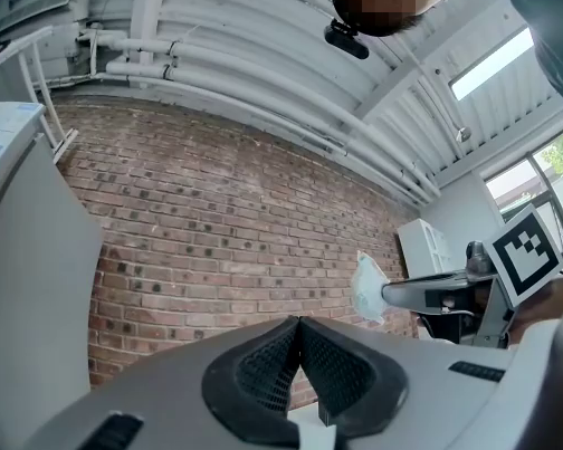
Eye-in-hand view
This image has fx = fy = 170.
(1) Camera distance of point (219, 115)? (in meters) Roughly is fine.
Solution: about 1.14 meters
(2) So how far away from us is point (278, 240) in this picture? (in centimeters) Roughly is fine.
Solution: about 91 centimeters
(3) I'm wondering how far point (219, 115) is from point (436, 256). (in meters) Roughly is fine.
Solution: about 2.25 meters
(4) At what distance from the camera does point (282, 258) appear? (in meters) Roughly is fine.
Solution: about 0.88 meters
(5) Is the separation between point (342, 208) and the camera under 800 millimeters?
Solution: no
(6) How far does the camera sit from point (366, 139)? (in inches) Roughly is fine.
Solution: about 55 inches
